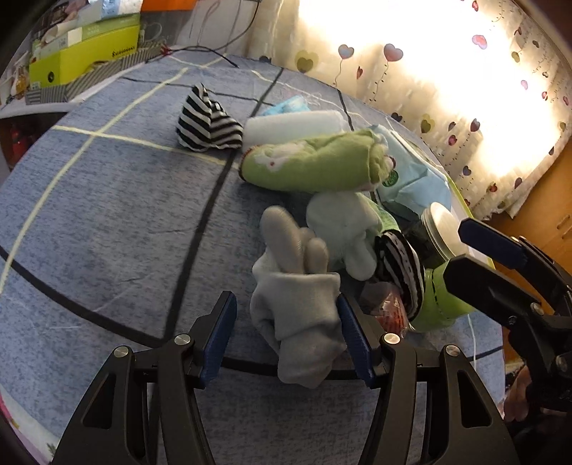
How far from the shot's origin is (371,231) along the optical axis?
14.5cm

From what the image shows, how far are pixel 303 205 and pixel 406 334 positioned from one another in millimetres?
149

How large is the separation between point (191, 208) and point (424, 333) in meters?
0.235

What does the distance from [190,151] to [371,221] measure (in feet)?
0.552

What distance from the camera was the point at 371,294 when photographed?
13.8 cm

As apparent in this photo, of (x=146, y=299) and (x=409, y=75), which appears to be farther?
(x=409, y=75)

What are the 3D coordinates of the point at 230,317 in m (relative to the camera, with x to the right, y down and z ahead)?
(-0.027, 0.039, 0.103)

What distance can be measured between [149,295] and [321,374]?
0.105 metres

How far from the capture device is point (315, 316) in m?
0.089

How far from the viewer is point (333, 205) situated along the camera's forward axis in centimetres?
14.0

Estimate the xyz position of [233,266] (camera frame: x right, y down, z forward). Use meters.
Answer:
(-0.033, 0.017, 0.140)

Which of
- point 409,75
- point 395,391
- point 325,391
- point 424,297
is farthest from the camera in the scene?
point 409,75

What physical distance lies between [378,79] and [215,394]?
81.0 cm

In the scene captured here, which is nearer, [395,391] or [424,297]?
[395,391]

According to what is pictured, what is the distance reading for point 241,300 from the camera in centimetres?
13.0

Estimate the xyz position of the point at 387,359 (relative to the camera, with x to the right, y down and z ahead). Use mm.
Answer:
(39, 45, 68)

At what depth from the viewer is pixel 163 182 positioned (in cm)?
15.4

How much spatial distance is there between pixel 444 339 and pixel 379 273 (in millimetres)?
133

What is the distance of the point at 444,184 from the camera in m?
0.214

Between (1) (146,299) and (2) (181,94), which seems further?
(2) (181,94)

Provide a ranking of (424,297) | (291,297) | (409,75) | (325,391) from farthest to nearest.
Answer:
(409,75) > (424,297) > (325,391) > (291,297)

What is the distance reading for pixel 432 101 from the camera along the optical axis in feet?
1.678

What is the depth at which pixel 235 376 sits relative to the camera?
0.104 metres
